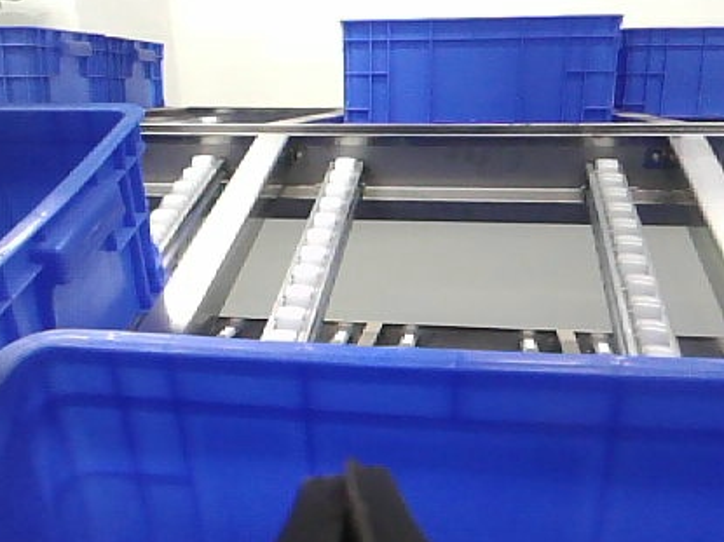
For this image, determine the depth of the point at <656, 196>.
roughly 1029 millimeters
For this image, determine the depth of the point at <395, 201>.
roughly 1066 millimeters
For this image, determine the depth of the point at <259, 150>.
roughly 1018 millimeters
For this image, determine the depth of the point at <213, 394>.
roughly 407 millimeters
